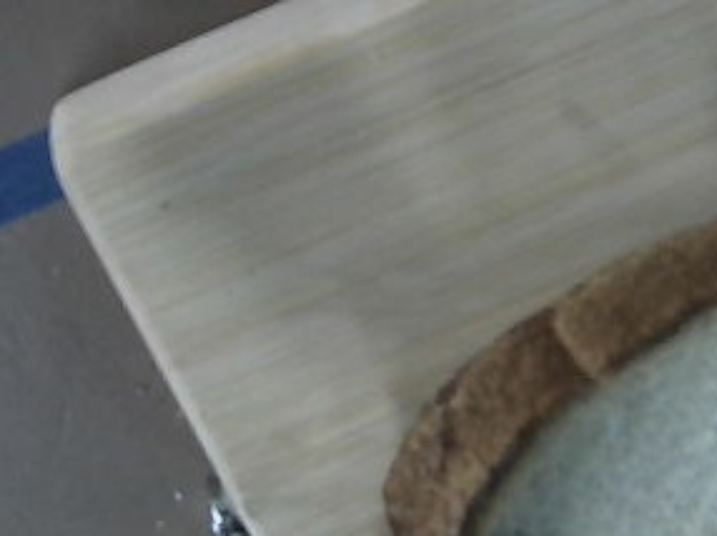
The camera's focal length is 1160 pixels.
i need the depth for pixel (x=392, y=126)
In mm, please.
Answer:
145 millimeters.
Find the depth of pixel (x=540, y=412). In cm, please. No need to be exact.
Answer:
Around 15 centimeters.
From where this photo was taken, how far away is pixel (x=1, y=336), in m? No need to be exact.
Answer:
Around 0.16 meters.
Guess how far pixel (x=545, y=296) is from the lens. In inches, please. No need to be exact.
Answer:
The camera is 6 inches from pixel (x=545, y=296).
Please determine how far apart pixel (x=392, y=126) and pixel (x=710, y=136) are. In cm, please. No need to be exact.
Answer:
About 4 centimeters apart.
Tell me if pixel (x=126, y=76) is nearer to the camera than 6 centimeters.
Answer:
Nope
